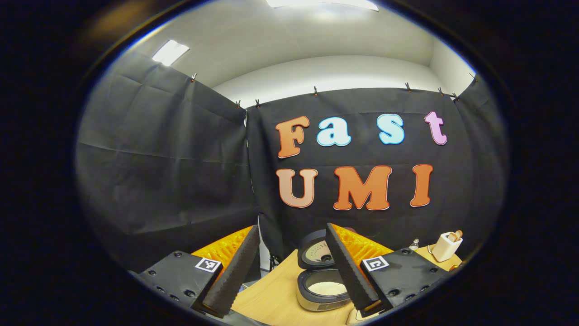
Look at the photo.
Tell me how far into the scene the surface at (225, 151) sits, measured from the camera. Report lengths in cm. 97.2 centimetres from the camera.
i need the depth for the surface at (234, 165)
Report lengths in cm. I'd say 104.7 centimetres.
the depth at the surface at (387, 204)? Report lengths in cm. Roughly 75.1 centimetres from the viewpoint.
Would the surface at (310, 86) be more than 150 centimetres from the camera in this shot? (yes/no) no
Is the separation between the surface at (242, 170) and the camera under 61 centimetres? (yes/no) no
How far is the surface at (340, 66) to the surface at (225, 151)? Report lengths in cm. It's about 135.6 centimetres.
